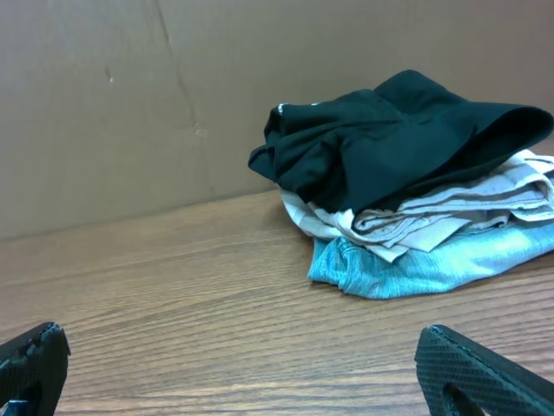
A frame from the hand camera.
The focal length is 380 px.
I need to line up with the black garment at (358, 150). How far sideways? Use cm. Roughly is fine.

Around 10 centimeters to the right.

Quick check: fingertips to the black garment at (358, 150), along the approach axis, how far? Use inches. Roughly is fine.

10 inches more.

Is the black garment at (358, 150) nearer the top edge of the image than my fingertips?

Yes.

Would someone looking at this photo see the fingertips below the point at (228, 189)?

Yes.

